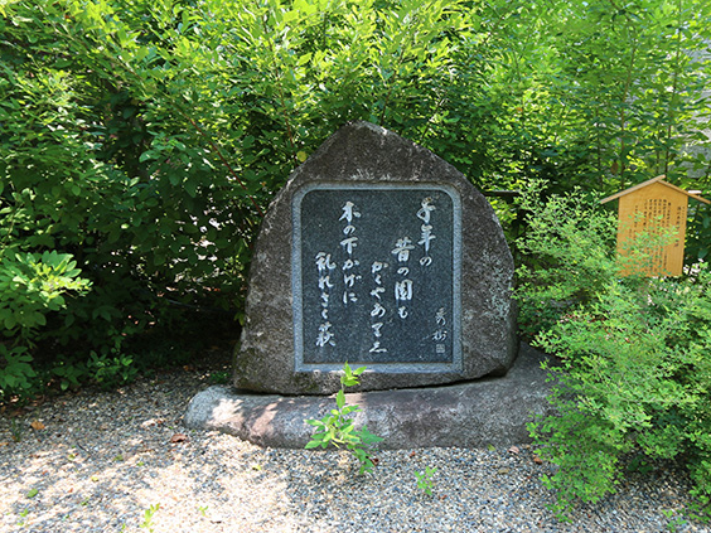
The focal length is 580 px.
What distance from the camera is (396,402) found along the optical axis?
296 centimetres

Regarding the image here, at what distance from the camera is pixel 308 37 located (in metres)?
3.32

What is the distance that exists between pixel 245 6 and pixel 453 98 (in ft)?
4.37

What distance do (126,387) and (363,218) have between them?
1800 millimetres

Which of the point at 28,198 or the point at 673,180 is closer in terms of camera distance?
the point at 28,198

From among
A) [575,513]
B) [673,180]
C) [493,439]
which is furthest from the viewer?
[673,180]

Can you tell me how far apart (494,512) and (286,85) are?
7.01 ft

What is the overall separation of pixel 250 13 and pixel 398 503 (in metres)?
2.25

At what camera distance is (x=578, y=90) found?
10.9ft

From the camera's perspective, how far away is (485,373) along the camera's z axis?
3.11 meters

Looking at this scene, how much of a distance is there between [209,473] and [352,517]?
0.73 metres

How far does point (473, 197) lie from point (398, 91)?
0.70 metres

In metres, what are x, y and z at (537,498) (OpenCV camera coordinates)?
(0.76, 0.96, 2.39)

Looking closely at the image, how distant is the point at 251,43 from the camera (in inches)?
109

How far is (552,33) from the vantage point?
3.40 metres

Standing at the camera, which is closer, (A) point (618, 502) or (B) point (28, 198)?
(A) point (618, 502)

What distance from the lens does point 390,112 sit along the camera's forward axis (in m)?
3.21

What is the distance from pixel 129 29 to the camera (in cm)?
298

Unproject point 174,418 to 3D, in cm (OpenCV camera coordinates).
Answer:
(-98, 83, 319)

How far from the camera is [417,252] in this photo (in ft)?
10.3

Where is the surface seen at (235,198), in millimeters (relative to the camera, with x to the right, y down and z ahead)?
(-711, -405, 3477)

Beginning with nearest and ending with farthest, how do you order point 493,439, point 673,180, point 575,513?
point 575,513
point 493,439
point 673,180
